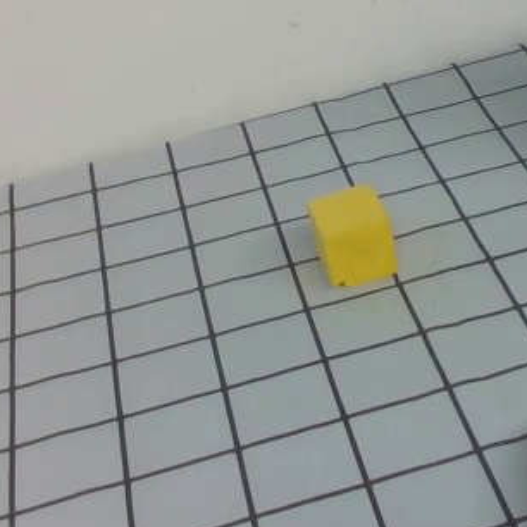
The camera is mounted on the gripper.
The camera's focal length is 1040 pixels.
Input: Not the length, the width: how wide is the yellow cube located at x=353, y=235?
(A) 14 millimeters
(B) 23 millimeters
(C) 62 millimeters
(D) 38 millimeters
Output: D
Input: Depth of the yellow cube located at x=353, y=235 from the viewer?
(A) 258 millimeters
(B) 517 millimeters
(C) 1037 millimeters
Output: B
